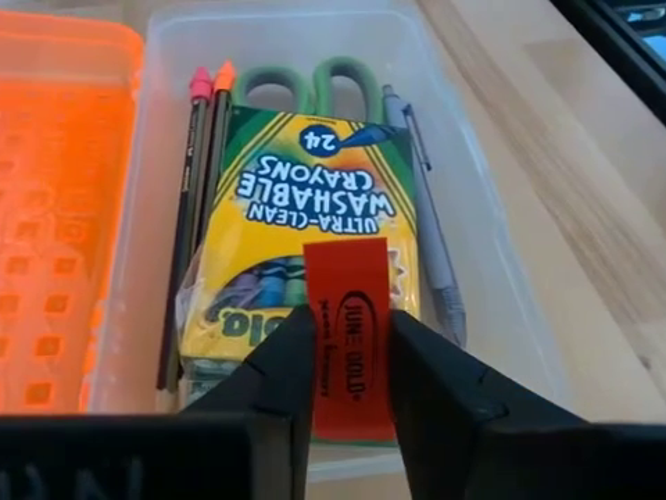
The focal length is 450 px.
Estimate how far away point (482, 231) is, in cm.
18.8
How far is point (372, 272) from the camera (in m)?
0.100
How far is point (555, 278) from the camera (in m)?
0.185
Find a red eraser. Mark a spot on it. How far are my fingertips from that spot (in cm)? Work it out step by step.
Where the fingertips would meet: at (354, 333), depth ≈ 11.0 cm
Red eraser: at (347, 334), depth ≈ 10.3 cm
Forward = object depth − fingertip depth = 10.3 − 11.0 = -0.7 cm
Right of the fingertips ≈ -0.2 cm
Down from the fingertips ≈ -0.1 cm
Straight-line distance = √(forward² + right² + down²) = √((-0.7)² + (-0.2)² + (-0.1)²) = 0.7 cm
